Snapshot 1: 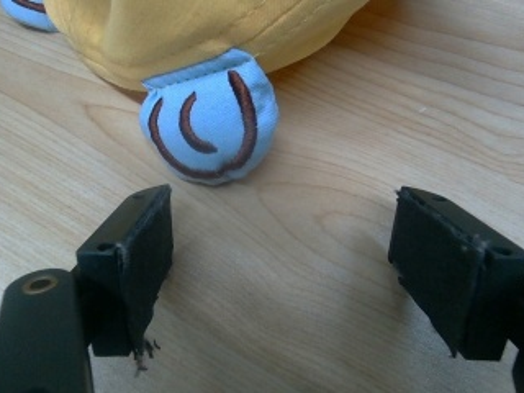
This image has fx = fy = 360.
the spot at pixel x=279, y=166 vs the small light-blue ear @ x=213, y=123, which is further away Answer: the spot at pixel x=279, y=166
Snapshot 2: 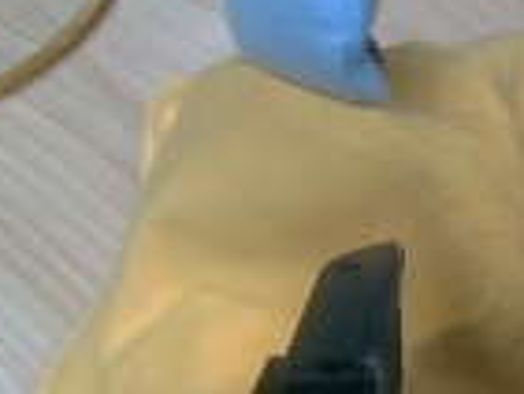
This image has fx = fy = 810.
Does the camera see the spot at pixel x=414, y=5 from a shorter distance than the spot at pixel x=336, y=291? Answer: no
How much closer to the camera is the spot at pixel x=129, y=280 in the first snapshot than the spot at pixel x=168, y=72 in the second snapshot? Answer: 217 millimeters
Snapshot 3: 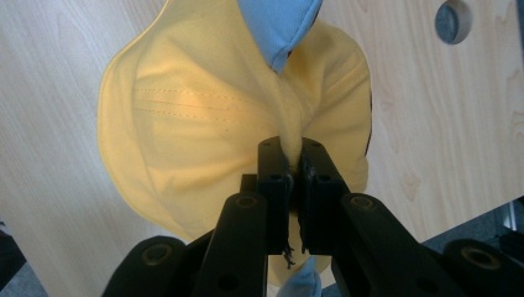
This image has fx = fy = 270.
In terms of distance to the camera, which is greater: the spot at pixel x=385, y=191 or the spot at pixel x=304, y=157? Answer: the spot at pixel x=385, y=191
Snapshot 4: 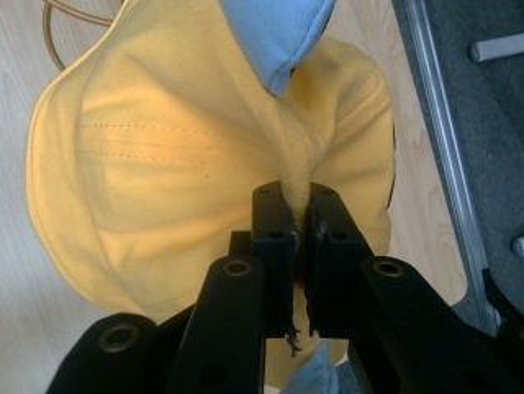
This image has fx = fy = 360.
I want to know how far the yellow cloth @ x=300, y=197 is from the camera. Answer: 101 millimeters
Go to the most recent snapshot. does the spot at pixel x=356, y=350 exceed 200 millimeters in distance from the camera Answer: no
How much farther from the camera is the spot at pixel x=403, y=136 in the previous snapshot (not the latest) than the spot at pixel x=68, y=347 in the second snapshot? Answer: 80 millimeters
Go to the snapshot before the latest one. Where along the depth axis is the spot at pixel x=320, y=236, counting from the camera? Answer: 82 millimeters
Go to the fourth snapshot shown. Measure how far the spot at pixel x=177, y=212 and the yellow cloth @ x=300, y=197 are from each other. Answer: 56 millimeters
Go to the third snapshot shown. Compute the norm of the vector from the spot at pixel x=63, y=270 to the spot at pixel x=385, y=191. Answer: 365 millimeters
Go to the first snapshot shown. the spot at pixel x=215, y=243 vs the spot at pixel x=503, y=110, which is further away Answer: the spot at pixel x=503, y=110
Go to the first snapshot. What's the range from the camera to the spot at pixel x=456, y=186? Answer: 124 millimeters
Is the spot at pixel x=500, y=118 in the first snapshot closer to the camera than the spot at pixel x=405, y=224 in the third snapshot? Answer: yes
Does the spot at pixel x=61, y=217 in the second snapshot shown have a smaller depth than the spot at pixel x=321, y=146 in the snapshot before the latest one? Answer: no
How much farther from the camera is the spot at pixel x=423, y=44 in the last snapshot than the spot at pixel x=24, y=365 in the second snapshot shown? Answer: 992 millimeters
